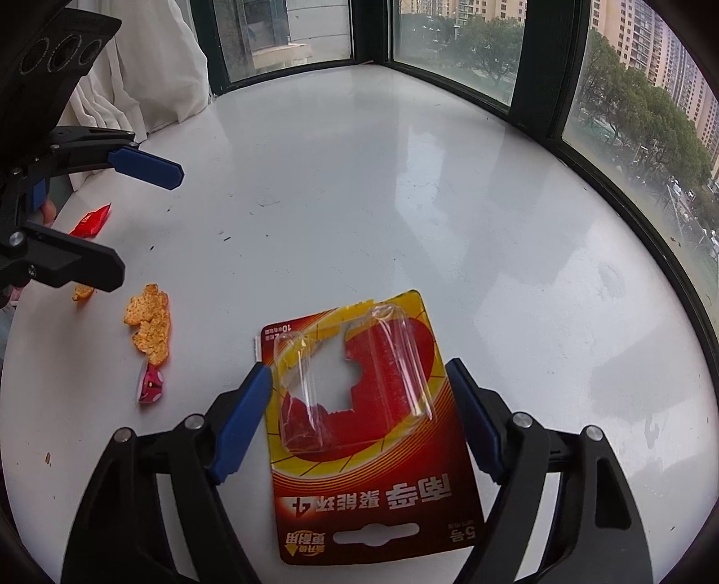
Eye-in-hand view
**Question:** Calculate the distance from the red lid at <151, 384> to the white table at <405, 202>.
**Answer:** 7.6 inches.

**Question:** What's the length of the vector from point <483, 274> to point <457, 97>?
**Answer:** 14.7 inches.

**Question:** Is the cracker at <151, 324> or the red lid at <151, 384> the nearer one?
**Answer:** The red lid.

**Question:** Distance of the cracker at <151, 324> relative to point <264, 81>?
**Answer:** 24.8 inches.

